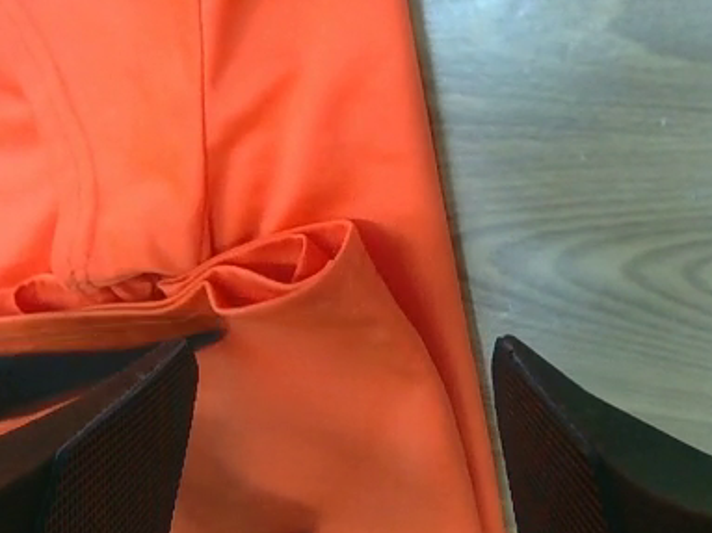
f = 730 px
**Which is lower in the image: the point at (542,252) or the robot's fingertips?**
The robot's fingertips.

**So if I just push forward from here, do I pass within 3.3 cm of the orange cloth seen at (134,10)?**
Nope.

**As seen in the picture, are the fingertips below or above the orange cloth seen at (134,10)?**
Below.

